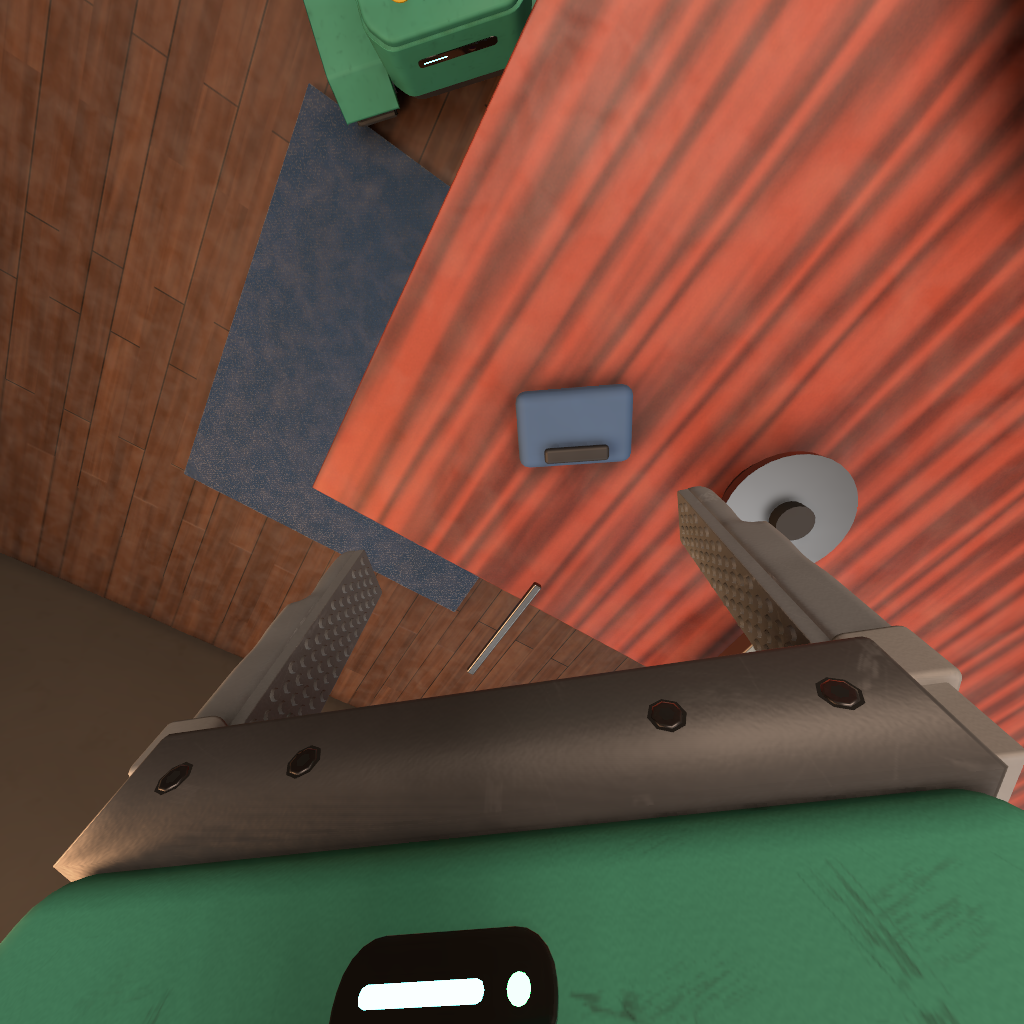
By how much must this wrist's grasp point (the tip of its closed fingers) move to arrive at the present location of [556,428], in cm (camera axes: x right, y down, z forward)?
(3.2, -7.6, 17.5)

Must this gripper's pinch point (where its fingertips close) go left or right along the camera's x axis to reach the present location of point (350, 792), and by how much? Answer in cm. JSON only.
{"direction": "left", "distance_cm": 2.3}

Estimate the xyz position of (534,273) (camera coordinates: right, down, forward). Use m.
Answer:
(0.016, -0.171, 0.304)

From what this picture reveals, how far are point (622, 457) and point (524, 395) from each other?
0.09m

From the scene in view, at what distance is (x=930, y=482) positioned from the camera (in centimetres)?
36.1

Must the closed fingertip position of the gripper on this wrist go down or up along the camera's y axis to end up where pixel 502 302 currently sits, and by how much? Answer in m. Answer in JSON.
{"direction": "up", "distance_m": 0.166}

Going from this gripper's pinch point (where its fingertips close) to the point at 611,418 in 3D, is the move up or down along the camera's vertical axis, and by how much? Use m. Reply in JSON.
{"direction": "up", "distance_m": 0.083}

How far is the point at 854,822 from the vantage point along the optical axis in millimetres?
40

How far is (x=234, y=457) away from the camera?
113.9 cm

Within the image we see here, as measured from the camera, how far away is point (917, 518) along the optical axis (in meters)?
0.38

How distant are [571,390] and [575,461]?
54 millimetres

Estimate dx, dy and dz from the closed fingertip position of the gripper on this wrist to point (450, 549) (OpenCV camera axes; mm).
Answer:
(-60, 23, 246)

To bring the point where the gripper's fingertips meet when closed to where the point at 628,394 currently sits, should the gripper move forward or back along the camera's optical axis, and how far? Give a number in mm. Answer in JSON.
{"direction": "forward", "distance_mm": 165}

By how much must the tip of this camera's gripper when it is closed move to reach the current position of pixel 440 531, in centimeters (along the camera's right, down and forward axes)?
(-6.9, 0.6, 23.8)

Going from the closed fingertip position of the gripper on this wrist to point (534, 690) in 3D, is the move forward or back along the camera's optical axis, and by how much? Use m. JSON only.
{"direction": "back", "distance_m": 0.090}

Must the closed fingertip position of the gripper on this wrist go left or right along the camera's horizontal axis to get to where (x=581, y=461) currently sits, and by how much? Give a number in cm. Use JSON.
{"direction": "right", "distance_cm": 5.1}

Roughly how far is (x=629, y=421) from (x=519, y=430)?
8.5 cm

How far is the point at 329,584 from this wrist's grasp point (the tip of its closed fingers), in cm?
6.4

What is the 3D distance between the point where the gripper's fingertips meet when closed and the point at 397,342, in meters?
0.24

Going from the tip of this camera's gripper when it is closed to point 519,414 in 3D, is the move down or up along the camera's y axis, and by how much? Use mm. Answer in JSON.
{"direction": "up", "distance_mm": 87}
